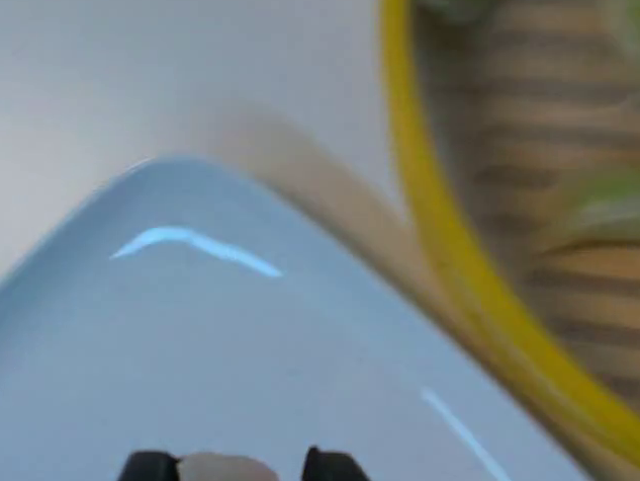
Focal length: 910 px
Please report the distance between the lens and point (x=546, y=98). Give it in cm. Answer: I'd say 27.2 centimetres.
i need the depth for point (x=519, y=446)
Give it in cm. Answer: Maybe 27.4 centimetres.
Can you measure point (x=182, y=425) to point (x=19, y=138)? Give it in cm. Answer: Approximately 11.7 centimetres.
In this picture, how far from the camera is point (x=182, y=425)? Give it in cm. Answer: Depth: 29.0 centimetres.
